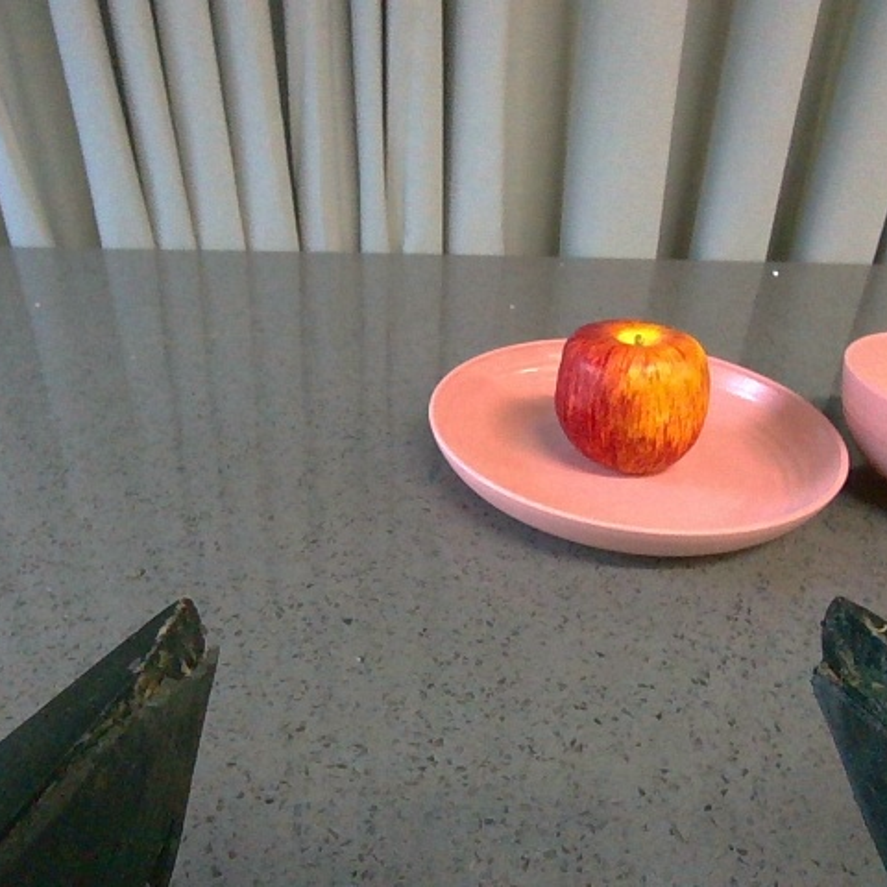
Q: Which way is the apple @ [632, 377] from the fingertips, left or right, and how far?
A: Laterally, the apple @ [632, 377] lies away from the gripper tips by 77 mm to the right.
Q: Operator question: is the plate @ [764, 466] to the gripper's left in this view? (yes/no)
A: no
Q: Along the gripper's forward direction, how far do the fingertips have left to the apple @ [632, 377]?
A: The forward offset of the apple @ [632, 377] from the gripper's fingertips along the gripper's pointing direction is 213 mm.
Q: How far must I push the gripper forward so the fingertips line up with the plate @ [764, 466]?
A: Along the gripper's pointing direction, the plate @ [764, 466] lies ahead of the fingertips by 228 mm.
